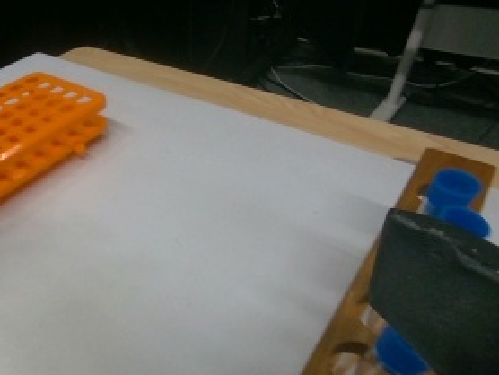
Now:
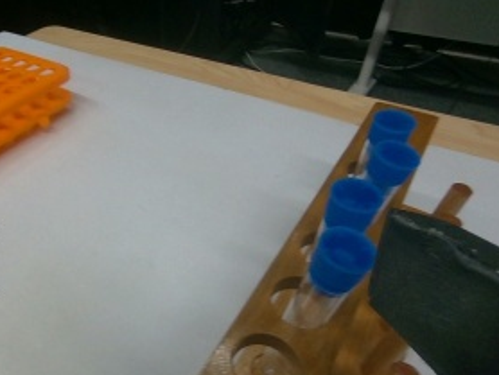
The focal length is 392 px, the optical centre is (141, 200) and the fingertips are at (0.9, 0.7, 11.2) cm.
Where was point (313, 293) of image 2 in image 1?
[379, 367]
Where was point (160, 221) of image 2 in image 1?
[198, 257]
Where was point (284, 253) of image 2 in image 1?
[341, 314]
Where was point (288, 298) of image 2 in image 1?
[349, 364]
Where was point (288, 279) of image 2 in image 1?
[347, 344]
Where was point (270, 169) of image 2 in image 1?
[308, 205]
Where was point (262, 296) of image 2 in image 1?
[321, 362]
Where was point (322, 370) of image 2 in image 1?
out of view
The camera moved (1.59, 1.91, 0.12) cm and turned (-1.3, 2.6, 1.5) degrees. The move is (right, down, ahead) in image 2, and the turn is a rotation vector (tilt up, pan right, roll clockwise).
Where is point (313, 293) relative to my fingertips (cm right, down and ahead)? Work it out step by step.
In image 1: (379, 367)
Lens distortion: small
Without the rotation = (379, 367) rotated by (1.3, -2.6, -1.5) degrees = (357, 347)
Parallax in y = 347 - 293 = 54 px
Pixels from centre = 347 - 200 = 147 px
Depth = (focal length * move down - pixels from centre * move ahead) / parallax = (392 * 1.91 - 147 * 0.12) / 54 = (748.72 - 17.64) / 54 = 731.08 / 54 = 13.5 cm
Right of the camera = (x - centre x) * depth / focal length = (313 - 141) * 13.5 / 392 = 5.9 cm
Down from the camera = (y - centre y) * depth / focal length = (293 - 200) * 13.5 / 392 = 3.2 cm
Offset = (right, down, depth) - fingertips = (5.9, 3.2, 13.5) - (0.9, 0.7, 11.2) = (5.0, 2.5, 2.3) cm
Between the fingers? no
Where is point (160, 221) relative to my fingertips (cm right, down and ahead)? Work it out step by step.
In image 1: (198, 257)
Lens distortion: small
Without the rotation = (198, 257) rotated by (1.3, -2.6, -1.5) degrees = (181, 246)
Parallax in y = 246 - 221 = 25 px
Pixels from centre = 246 - 200 = 46 px
Depth = (focal length * move down - pixels from centre * move ahead) / parallax = (392 * 1.91 - 46 * 0.12) / 25 = (748.72 - 5.52) / 25 = 743.2 / 25 = 29.7 cm
Right of the camera = (x - centre x) * depth / focal length = (160 - 141) * 29.7 / 392 = 1.4 cm
Down from the camera = (y - centre y) * depth / focal length = (221 - 200) * 29.7 / 392 = 1.6 cm
Offset = (right, down, depth) - fingertips = (1.4, 1.6, 29.7) - (0.9, 0.7, 11.2) = (0.5, 0.9, 18.5) cm
Between the fingers? no
